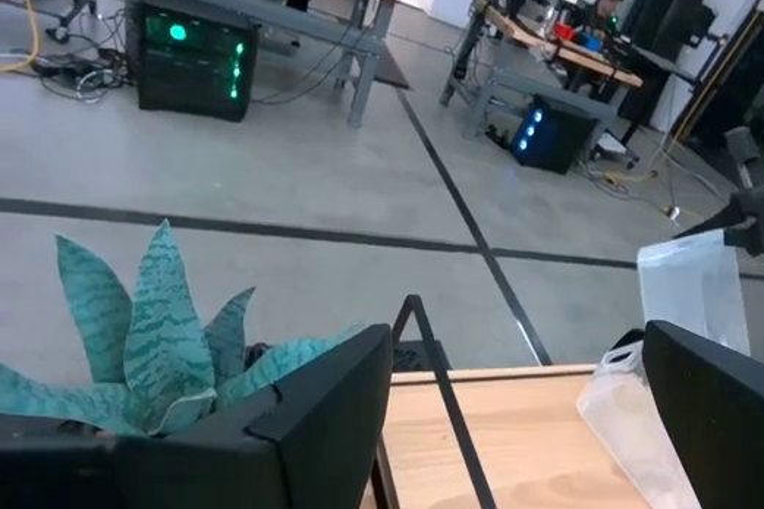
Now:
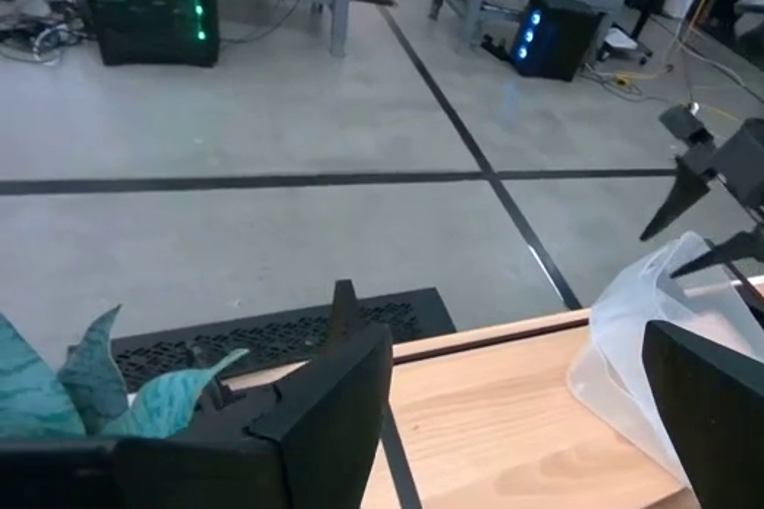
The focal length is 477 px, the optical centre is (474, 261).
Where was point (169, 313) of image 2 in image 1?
hidden
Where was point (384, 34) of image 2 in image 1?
[398, 113]
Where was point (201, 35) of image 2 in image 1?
[233, 94]
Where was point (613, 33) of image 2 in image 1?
[605, 137]
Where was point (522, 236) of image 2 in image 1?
[511, 311]
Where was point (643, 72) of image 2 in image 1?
[629, 174]
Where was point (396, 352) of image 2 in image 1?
[424, 376]
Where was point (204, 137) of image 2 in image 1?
[222, 183]
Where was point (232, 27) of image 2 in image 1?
[261, 89]
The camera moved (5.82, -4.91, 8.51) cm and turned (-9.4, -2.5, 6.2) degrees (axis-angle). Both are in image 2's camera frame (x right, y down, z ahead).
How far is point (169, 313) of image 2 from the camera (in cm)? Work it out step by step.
Match in image 1: hidden, so can't triangulate
Estimated depth ≈ 137.9 cm
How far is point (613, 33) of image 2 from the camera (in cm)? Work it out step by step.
Match in image 1: (605, 137)
Lens distortion: small
Without the rotation = (605, 137) rotated by (9.4, 2.5, -6.2) degrees = (617, 31)
Shift in x = 617 - 613 = 4 px, too small to triangulate
Estimated depth ≈ 428.5 cm
